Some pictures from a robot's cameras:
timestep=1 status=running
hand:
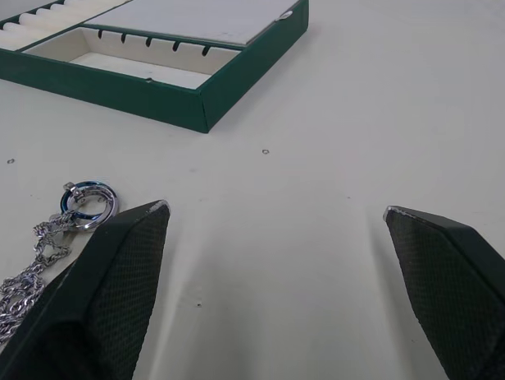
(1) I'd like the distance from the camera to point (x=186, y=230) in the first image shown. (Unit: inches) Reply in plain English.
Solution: Depth: 5.0 inches.
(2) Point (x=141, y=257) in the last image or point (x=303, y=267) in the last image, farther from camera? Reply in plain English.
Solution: Point (x=303, y=267) in the last image is farther.
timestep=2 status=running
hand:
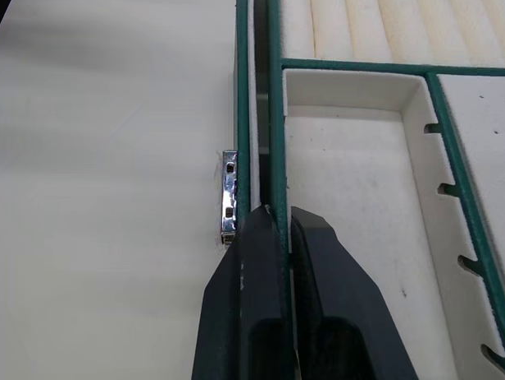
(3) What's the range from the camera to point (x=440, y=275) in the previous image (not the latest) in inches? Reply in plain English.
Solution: The camera is 2.9 inches from point (x=440, y=275) in the previous image (not the latest).
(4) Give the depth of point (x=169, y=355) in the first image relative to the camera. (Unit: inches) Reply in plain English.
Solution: Approximately 3.7 inches.
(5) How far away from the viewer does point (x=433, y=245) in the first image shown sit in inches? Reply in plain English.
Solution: The depth is 3.0 inches.
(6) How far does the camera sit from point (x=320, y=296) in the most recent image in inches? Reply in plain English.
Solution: It's about 2.5 inches away.
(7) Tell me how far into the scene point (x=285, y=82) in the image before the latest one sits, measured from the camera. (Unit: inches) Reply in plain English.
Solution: Approximately 8.2 inches.
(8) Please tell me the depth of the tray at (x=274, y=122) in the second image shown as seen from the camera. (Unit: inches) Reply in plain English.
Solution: Roughly 4.1 inches.
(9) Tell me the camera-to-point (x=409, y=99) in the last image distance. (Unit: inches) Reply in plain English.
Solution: It's 5.2 inches away.
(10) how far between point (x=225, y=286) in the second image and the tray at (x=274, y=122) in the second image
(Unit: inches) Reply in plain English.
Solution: Estimated: 2.2 inches.
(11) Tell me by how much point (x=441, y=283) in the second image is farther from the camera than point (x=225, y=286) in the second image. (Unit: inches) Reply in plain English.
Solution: Estimated 1.6 inches.
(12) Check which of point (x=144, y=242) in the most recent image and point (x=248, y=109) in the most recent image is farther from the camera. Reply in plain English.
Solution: Point (x=144, y=242) in the most recent image is deeper.
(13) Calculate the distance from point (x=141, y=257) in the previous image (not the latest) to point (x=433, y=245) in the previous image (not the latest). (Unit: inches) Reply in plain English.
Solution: approx 2.8 inches
